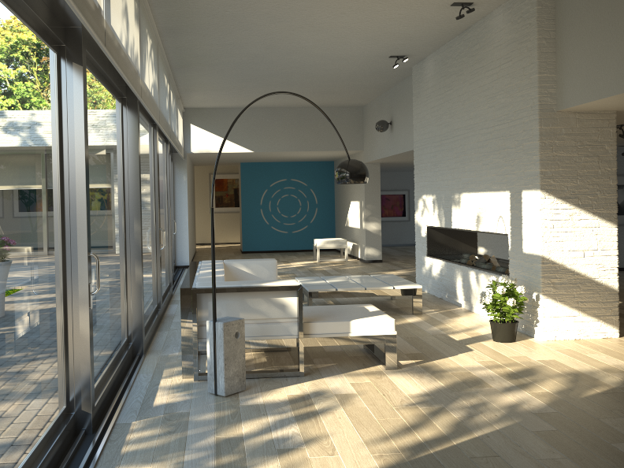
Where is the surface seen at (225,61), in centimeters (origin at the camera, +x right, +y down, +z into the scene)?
(-110, -221, 884)

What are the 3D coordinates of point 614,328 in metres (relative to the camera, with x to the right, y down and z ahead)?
(2.60, 0.81, 6.17)

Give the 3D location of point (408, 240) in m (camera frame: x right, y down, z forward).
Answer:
(2.53, 0.17, 18.50)

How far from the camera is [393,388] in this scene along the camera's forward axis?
462 cm

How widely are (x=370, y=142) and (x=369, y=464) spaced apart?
33.3 feet

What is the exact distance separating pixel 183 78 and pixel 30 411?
24.9 feet

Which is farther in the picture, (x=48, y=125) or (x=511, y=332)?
(x=511, y=332)

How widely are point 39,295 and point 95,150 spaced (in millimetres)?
1358

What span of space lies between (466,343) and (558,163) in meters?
1.72

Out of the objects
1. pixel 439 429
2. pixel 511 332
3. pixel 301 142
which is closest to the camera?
pixel 439 429

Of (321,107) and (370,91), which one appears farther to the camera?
(321,107)

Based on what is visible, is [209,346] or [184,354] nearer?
[209,346]

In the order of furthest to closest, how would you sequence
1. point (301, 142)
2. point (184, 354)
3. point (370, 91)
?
1. point (301, 142)
2. point (370, 91)
3. point (184, 354)

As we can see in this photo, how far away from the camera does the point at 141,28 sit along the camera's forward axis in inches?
225

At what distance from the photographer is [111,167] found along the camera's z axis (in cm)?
497

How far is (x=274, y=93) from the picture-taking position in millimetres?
4890

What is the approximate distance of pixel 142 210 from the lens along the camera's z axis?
616cm

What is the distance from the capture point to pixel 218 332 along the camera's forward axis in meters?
4.44

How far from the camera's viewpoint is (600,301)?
6.14 m

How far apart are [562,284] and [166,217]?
516 cm

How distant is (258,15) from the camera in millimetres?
6711

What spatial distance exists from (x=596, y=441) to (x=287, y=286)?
7.10ft

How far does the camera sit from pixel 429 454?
135 inches
